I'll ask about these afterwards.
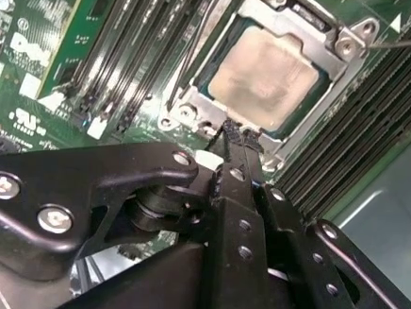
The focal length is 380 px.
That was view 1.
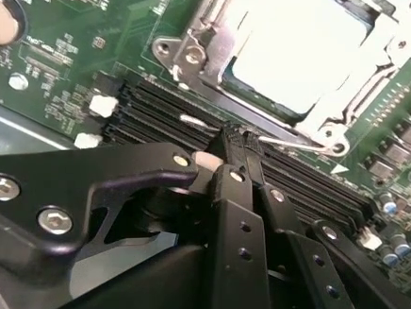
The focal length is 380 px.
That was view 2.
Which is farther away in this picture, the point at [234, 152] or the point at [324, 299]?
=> the point at [234, 152]
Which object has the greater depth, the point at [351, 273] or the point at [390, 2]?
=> the point at [390, 2]
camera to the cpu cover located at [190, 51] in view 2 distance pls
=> 6.1 inches
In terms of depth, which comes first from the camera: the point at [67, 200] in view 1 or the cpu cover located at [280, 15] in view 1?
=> the point at [67, 200] in view 1
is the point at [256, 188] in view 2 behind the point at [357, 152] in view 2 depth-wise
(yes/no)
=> no
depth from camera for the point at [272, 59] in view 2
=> 6.0 inches
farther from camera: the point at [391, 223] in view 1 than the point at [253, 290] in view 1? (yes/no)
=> yes
